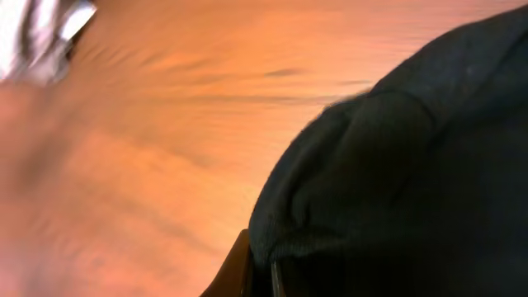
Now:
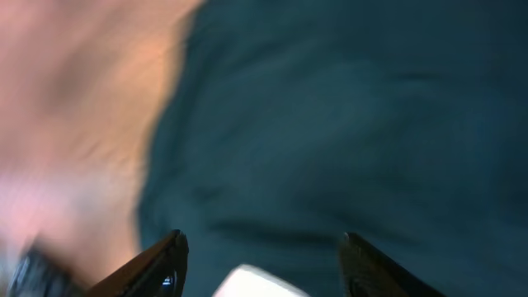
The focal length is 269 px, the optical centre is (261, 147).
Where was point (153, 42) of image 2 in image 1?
[97, 134]
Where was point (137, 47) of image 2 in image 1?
[85, 138]
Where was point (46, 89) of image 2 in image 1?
[15, 170]
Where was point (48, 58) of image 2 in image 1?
[19, 144]
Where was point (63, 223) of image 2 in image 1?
out of view
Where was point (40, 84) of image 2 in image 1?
[11, 166]
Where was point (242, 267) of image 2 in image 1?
out of view
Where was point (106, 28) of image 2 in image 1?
[64, 121]
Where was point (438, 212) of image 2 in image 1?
out of view
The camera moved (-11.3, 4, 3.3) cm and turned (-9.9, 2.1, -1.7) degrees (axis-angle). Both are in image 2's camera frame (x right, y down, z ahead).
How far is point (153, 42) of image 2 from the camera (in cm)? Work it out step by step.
Match in image 1: (97, 134)
Lens distortion: small
With the camera's turn undone = (97, 134) rotated by (9.9, -2.1, 1.7) degrees = (80, 80)
Shift in x = 80 - 153 = -73 px
Pixels from centre = 80 - 261 = -181 px
Depth = (focal length * move right - pixels from centre * move ahead) / shift = (269 * (-11.3) - (-181) * 3.3) / (-73) = (-3039.7 - (-597.3)) / (-73) = -2442.4 / (-73) = 33.5 cm
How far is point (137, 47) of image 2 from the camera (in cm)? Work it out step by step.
Match in image 1: (85, 138)
Lens distortion: small
With the camera's turn undone = (85, 138) rotated by (9.9, -2.1, 1.7) degrees = (67, 84)
Shift in x = 67 - 137 = -70 px
Pixels from centre = 67 - 261 = -194 px
Depth = (focal length * move right - pixels from centre * move ahead) / shift = (269 * (-11.3) - (-194) * 3.3) / (-70) = (-3039.7 - (-640.2)) / (-70) = -2399.5 / (-70) = 34.3 cm
